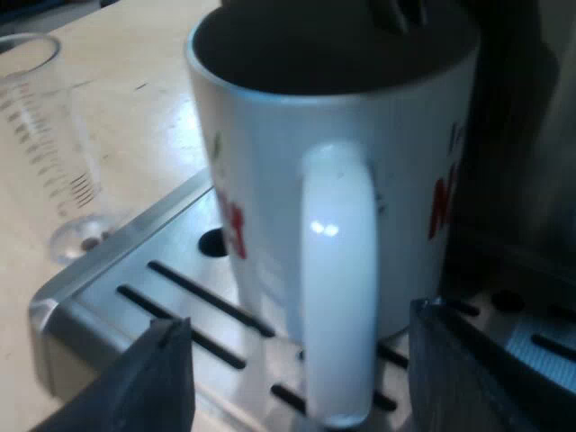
Out of pixel (337,314) and pixel (546,248), the one further from the camera is pixel (546,248).
The z-distance from the camera to the handle at (337,270) is 0.12 meters.
Measured from the camera, pixel (487,306) is 0.20 meters away.
The range from the camera to pixel (116,105) is 0.45 meters.
Measured from the camera, pixel (102,309) is 0.21 meters away.
